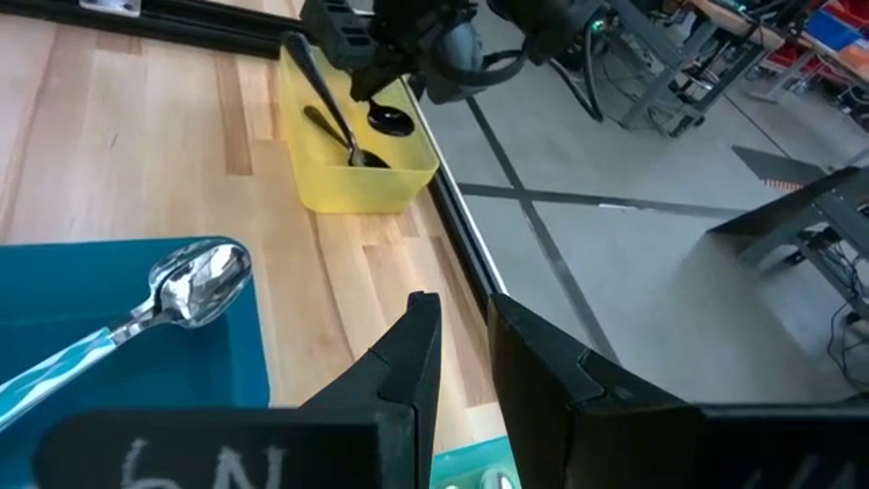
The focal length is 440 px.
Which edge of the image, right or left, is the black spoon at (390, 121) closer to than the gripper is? Left
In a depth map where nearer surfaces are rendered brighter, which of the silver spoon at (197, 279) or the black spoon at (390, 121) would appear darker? The black spoon
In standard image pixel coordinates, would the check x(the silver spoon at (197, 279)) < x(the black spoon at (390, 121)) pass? Yes
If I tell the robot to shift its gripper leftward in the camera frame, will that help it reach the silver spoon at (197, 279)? Yes
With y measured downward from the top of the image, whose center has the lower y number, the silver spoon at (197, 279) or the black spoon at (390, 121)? The black spoon
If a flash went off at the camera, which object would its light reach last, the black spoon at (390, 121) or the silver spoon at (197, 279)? The black spoon
